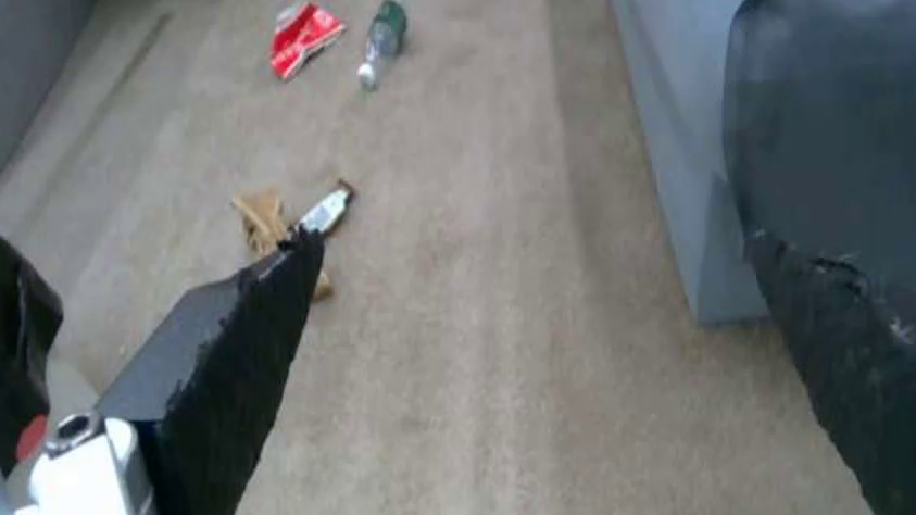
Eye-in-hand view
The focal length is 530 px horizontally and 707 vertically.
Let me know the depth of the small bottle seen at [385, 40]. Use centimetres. 100 cm
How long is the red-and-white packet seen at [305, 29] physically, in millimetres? 148 mm
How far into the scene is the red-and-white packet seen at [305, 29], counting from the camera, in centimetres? 111 cm
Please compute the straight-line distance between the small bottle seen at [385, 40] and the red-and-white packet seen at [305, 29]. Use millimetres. 230 mm
